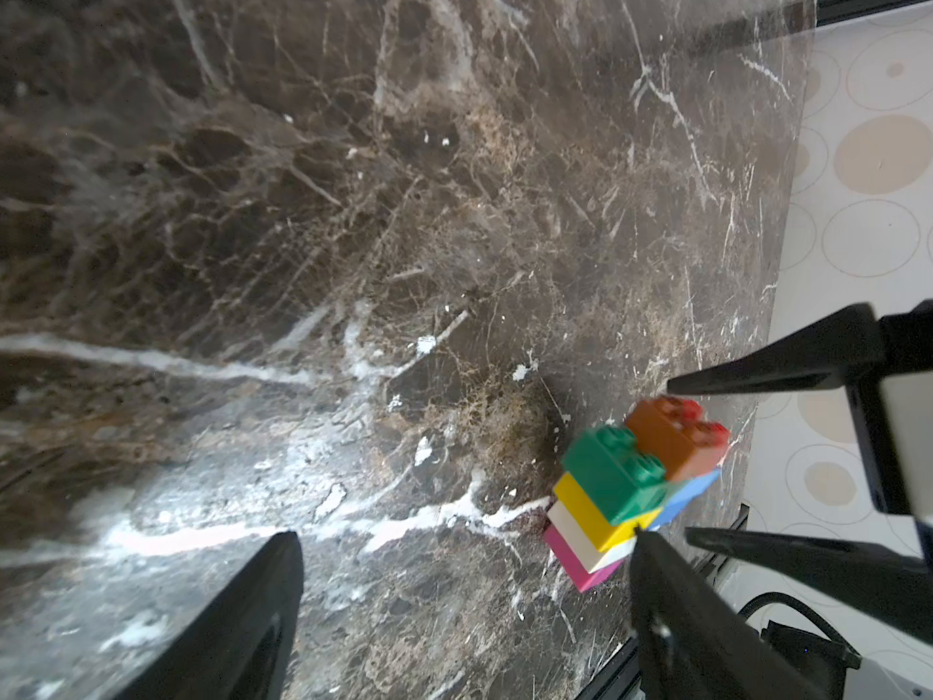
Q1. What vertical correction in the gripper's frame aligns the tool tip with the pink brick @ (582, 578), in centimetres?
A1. Down 11.2 cm.

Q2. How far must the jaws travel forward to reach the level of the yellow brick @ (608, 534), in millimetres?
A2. 65 mm.

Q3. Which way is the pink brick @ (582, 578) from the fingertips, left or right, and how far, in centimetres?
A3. Right 5.5 cm.

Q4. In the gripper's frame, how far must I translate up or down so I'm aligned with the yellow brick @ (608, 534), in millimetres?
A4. Down 78 mm.

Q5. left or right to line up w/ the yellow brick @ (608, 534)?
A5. Right.

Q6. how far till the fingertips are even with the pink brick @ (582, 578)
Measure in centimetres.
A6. 6.8 cm.

